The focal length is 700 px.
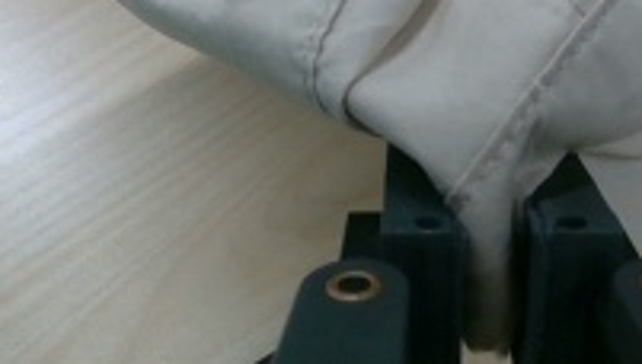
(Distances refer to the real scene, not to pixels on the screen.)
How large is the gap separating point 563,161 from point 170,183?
169 millimetres

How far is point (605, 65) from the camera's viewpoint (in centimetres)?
8.0

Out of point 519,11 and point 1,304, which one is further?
point 1,304

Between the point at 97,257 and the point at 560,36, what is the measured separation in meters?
0.180

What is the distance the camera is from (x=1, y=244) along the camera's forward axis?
23.5cm

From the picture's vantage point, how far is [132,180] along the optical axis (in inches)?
9.57

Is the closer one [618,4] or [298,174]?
[618,4]

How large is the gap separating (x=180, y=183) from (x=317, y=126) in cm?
4.9

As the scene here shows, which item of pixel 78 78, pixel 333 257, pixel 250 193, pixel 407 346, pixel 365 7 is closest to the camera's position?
pixel 407 346

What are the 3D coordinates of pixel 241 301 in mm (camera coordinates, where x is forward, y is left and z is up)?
(207, 22, -34)

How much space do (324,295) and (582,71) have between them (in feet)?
0.133

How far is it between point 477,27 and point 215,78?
0.637 ft

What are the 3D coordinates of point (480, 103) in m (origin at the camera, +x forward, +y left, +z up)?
(0.083, -0.020, 0.010)

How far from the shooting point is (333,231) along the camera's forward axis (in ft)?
0.706

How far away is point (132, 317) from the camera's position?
210 millimetres

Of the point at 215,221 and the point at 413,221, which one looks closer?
the point at 413,221

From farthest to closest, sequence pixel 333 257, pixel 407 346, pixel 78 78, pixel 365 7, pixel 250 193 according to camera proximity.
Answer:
pixel 78 78 → pixel 250 193 → pixel 333 257 → pixel 365 7 → pixel 407 346

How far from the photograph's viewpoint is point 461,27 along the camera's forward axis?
3.36 inches

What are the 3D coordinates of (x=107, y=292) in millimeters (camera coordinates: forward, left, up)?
(217, 62, -32)

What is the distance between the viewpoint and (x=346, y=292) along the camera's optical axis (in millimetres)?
74

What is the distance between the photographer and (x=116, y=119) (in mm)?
263

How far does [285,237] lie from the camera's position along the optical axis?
0.217 m
